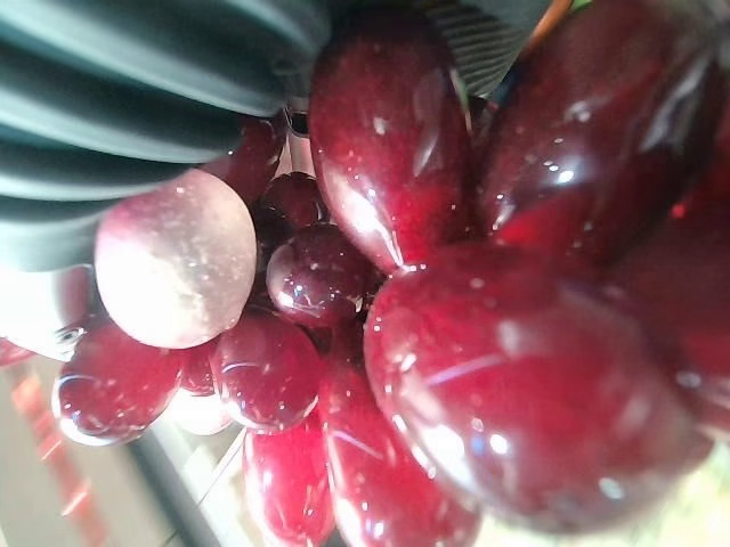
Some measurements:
camera depth of point (384, 123) = 6.0 centimeters
point (465, 505) to point (98, 407) dist = 7.2 centimeters
distance from point (557, 144) to point (431, 226) = 2.2 centimeters
point (431, 226) observed depth = 6.3 centimeters
point (384, 123) to point (607, 391) dist = 5.2 centimeters
